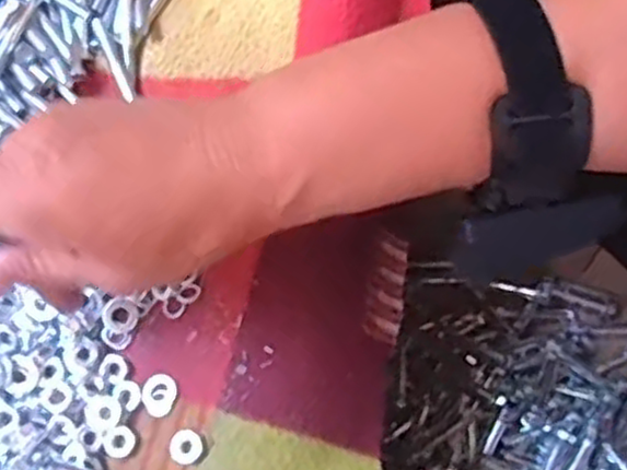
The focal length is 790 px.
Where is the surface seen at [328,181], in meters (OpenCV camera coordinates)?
(0.005, -0.019, 0.284)

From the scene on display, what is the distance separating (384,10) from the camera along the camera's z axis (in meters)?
0.426

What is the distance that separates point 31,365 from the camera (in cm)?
36.5

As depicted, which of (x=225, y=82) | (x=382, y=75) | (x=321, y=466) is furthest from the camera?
(x=225, y=82)

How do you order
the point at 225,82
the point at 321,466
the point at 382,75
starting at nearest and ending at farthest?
the point at 382,75, the point at 321,466, the point at 225,82

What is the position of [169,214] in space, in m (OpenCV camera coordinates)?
(-0.050, -0.007, 0.273)

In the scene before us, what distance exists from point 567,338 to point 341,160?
0.379 metres

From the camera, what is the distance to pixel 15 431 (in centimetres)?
35.5

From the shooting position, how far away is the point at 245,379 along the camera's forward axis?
1.172 ft

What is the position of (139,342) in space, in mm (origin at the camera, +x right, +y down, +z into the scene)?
(-82, 51, 372)

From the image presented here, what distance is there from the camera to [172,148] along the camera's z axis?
0.276 m

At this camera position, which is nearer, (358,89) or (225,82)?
(358,89)

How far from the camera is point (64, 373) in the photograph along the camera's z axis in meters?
0.366

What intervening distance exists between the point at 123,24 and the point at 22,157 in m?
0.171

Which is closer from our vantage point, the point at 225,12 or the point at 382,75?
the point at 382,75

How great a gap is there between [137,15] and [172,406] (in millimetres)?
201

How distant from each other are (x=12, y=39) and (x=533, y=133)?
26.2cm

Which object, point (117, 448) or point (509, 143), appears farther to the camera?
point (117, 448)

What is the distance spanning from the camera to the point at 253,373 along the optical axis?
35.7 centimetres

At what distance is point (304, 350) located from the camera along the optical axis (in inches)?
14.38

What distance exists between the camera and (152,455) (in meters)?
0.358

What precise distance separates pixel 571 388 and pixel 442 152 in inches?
13.79
